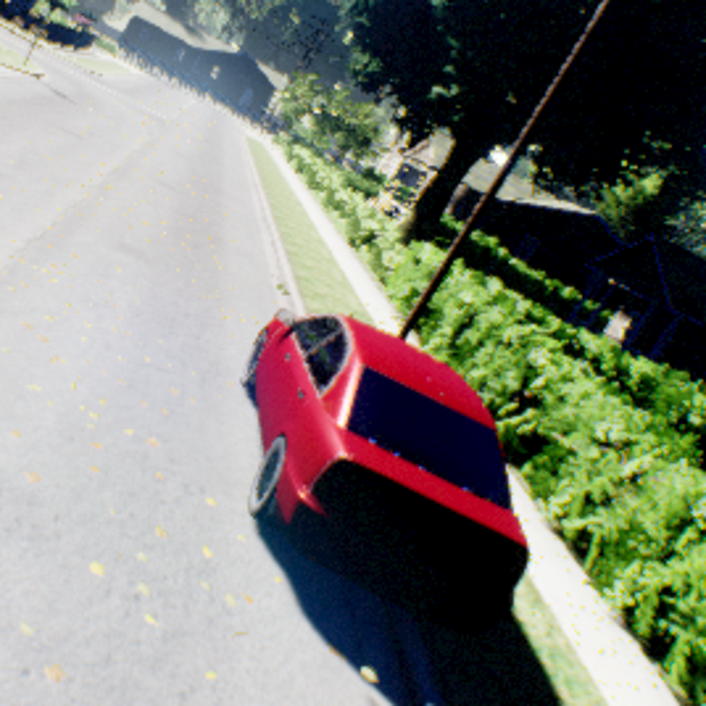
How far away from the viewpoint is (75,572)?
17.3 feet

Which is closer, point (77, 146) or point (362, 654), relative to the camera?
point (362, 654)

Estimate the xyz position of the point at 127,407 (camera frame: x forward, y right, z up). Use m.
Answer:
(7.78, -2.12, -0.49)

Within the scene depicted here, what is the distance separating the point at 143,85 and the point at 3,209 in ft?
148

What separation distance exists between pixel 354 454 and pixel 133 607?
6.59ft

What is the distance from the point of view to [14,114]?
57.5ft

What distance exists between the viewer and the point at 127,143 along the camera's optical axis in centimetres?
2333

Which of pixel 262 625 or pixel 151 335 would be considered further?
pixel 151 335

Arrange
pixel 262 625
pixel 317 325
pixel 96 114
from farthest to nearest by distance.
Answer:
1. pixel 96 114
2. pixel 317 325
3. pixel 262 625

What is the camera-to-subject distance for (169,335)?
33.7ft

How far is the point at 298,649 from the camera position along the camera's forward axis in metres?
6.17

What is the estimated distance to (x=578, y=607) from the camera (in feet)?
32.8

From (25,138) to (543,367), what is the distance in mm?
10535

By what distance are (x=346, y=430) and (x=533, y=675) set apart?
258 centimetres

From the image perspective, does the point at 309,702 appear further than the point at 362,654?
No

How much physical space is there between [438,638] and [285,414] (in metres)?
2.06

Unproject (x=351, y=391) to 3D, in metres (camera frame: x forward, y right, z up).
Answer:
(7.24, -0.07, -0.27)

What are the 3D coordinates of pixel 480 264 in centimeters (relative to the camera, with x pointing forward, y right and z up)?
(5557, 744, 589)

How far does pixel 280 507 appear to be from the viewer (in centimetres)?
688

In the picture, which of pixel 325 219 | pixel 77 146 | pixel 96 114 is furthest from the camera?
pixel 325 219

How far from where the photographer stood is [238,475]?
798cm

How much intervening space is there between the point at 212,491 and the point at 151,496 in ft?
2.65

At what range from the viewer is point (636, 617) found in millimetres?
10861
